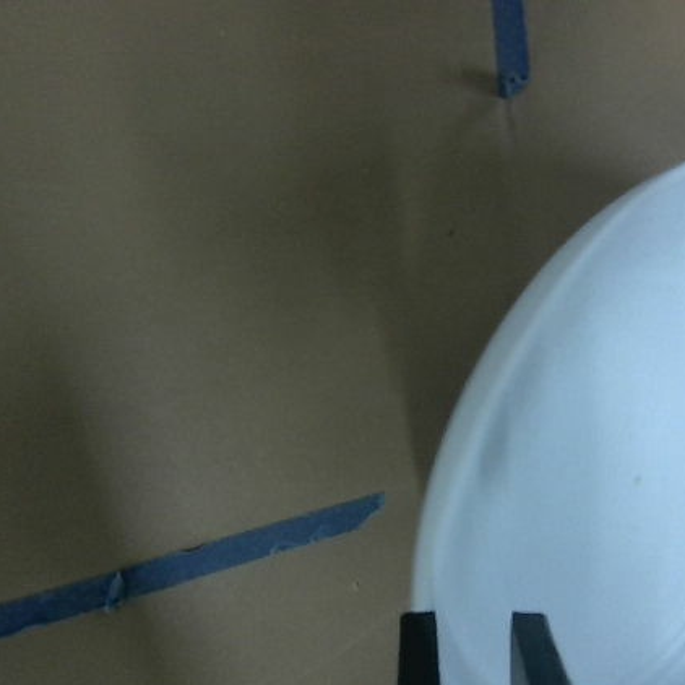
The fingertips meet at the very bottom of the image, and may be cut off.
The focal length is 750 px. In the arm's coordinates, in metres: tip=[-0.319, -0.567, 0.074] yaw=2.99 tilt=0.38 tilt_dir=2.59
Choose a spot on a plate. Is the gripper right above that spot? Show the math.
Plate: pixel (635, 479)
Going straight down, the gripper lands at: (420, 590)
Error right in the picture ≈ 0.086 m
Error up in the picture ≈ 0.006 m
Picture right, in the arm's axes = (cos(yaw), sin(yaw)) = (cos(2.99), sin(2.99)) = (-0.989, 0.151)
Picture up, in the arm's axes = (-sin(yaw), cos(yaw)) = (-0.151, -0.989)
Move = error right * picture right + error up * picture up = 0.086 * (-0.989, 0.151) + 0.006 * (-0.151, -0.989) = (-0.086, 0.007) m
New position = tip + move = (-0.319, -0.567) + (-0.086, 0.007) = (-0.405, -0.560) m
Length of the move = sqrt((-0.086)^2 + 0.007^2) = 0.086 m
Lined up (within 0.02 m)? 0.086 >= 0.02, so no
